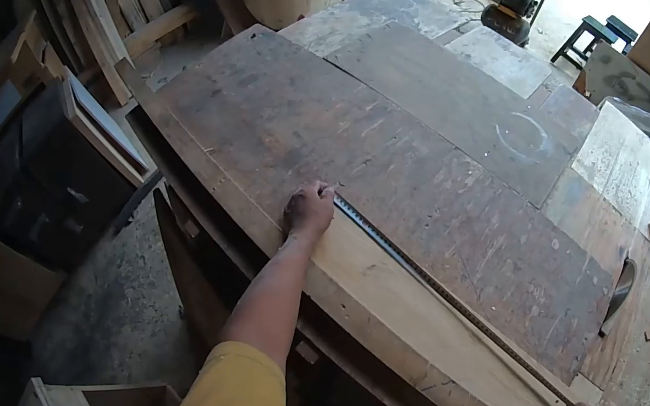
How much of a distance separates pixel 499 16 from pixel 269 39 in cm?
196.5

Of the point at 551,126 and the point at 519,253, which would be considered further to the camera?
the point at 551,126

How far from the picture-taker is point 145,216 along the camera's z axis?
174.9 centimetres

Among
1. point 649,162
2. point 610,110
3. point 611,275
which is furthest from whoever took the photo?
point 610,110

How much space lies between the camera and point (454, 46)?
89.3cm

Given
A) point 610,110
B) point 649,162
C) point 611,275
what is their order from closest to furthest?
point 611,275 → point 649,162 → point 610,110

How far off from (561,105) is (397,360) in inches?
33.22

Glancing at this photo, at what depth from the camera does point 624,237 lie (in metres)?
0.564

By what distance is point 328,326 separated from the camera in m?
0.522

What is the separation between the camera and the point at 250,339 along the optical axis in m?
0.346

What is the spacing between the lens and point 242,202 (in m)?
0.626

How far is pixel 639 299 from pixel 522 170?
42.6 centimetres

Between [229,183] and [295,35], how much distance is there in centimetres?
55.0

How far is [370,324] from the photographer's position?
50.0cm

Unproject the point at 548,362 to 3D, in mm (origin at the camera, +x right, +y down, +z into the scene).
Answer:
(388, 285, 455)

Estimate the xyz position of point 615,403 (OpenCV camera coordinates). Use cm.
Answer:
(55.9, 40.2, 39.2)

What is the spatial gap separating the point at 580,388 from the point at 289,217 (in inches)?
25.31

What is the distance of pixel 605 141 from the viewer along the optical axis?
0.715 metres

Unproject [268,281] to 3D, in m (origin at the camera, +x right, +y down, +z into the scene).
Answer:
(-0.075, 0.099, 0.424)

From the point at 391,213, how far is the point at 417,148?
0.550ft

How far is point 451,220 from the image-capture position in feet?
1.996

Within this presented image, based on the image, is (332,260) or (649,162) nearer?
(332,260)
